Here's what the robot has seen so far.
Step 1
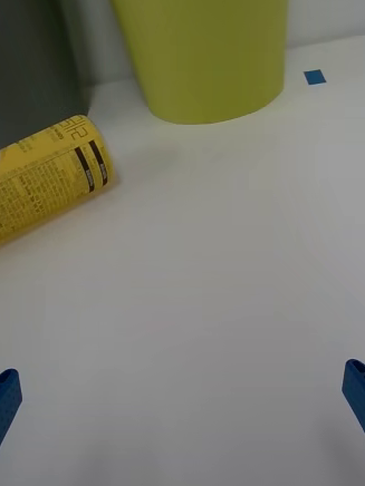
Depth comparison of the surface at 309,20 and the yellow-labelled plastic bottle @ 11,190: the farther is the surface at 309,20.
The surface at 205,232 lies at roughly 32.7 centimeters from the camera.
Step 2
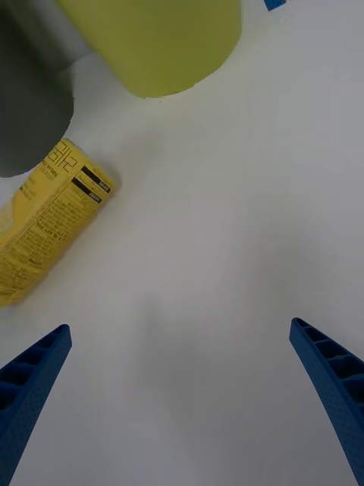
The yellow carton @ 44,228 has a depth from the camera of 26.0 centimeters.
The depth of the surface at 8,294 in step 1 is 31.5 centimeters.
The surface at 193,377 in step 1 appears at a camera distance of 23.7 centimeters.
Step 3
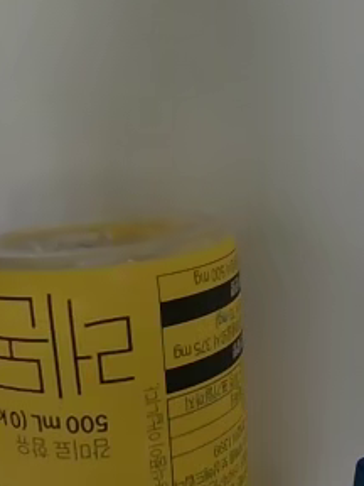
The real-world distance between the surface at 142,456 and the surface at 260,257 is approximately 6.3 centimeters.
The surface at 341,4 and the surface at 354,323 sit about 7.1 centimeters from each other.
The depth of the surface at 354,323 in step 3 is 16.1 centimeters.
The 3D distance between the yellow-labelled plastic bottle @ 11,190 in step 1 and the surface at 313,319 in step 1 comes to 23.7 centimeters.
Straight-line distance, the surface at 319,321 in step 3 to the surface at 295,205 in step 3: 2.9 centimeters.
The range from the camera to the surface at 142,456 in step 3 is 12.2 centimeters.
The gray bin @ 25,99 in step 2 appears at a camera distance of 32.5 centimeters.
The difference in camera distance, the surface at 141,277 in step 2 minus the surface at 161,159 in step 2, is -4.2 centimeters.
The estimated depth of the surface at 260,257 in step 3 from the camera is 16.6 centimeters.
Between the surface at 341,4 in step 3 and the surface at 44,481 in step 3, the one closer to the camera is the surface at 44,481 in step 3.
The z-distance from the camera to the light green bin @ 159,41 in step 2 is 26.8 centimeters.
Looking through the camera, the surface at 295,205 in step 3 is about 16.0 centimeters away.
